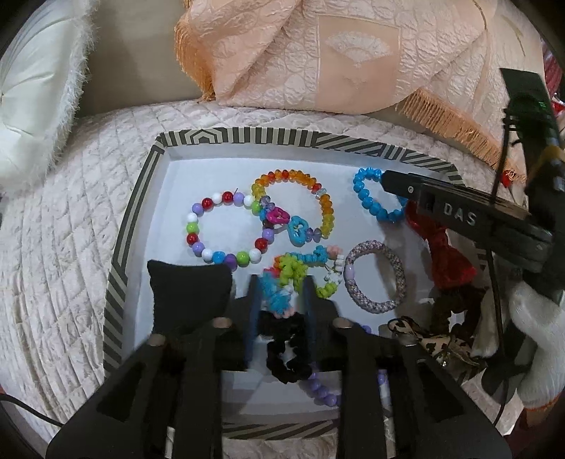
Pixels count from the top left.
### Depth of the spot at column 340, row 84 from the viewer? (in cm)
21.5

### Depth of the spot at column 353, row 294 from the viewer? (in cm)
15.0

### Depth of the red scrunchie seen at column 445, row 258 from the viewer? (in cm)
14.3

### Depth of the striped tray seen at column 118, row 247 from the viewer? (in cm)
11.9

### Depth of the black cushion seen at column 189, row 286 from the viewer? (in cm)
11.6

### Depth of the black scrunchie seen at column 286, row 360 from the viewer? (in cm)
12.1

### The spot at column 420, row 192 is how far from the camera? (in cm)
10.2

